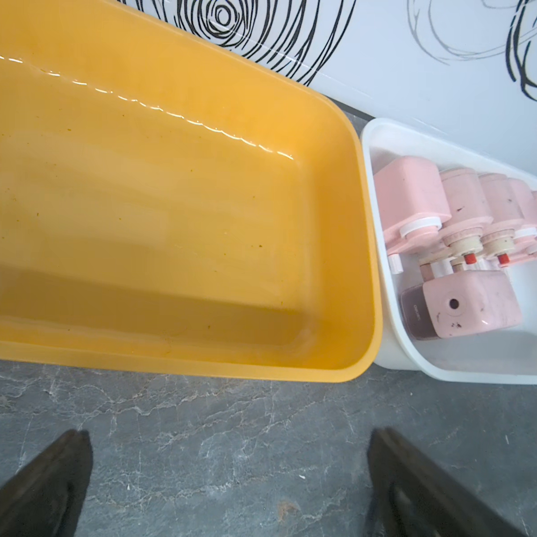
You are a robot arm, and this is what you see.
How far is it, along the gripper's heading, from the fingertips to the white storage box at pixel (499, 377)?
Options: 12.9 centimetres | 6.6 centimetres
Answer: 12.9 centimetres
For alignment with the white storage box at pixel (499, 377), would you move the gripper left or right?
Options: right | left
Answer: right
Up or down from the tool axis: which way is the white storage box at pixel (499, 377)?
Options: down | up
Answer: down
